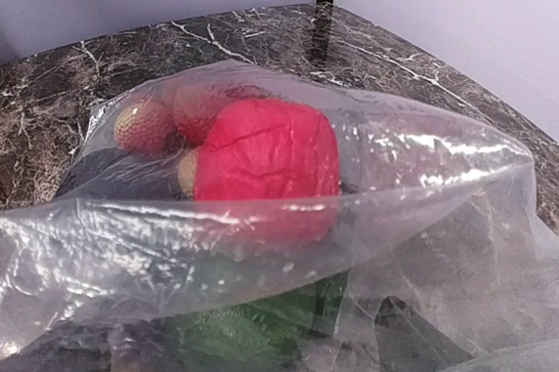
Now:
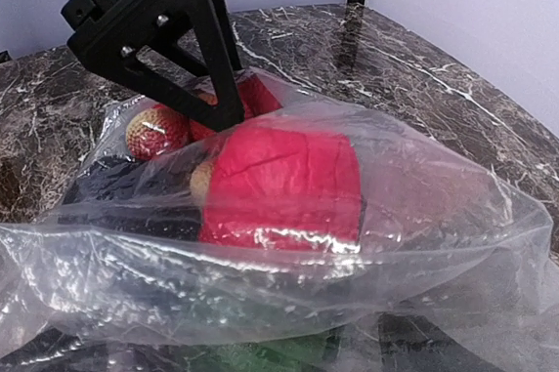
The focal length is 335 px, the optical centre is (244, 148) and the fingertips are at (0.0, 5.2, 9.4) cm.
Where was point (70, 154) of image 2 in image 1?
[61, 149]
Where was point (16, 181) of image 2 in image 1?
[9, 176]
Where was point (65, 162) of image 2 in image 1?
[57, 156]
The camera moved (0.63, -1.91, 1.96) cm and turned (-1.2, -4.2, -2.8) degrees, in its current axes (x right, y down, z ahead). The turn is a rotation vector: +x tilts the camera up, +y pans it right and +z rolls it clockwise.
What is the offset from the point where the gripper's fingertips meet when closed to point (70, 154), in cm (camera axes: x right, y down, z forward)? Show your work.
Same point in image 1: (61, 149)
Lens distortion: too large to triangulate
Depth by eye ≈ 27.9 cm
Right of the camera ≈ -15.9 cm
Down from the camera ≈ 0.6 cm
Offset = (right, down, depth) − fingertips = (-15.9, 0.6, 27.9) − (0.0, 5.2, 9.4) = (-15.9, -4.6, 18.5) cm
If I closed now, would that point be between the fingertips? no
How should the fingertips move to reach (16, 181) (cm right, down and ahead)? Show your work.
Same point in image 1: (9, 176)
Lens distortion: too large to triangulate
Depth by eye ≈ 25.3 cm
Right of the camera ≈ -20.5 cm
Down from the camera ≈ 3.0 cm
Offset = (right, down, depth) − fingertips = (-20.5, 3.0, 25.3) − (0.0, 5.2, 9.4) = (-20.5, -2.2, 15.9) cm
If I closed now, would that point be between the fingertips? no
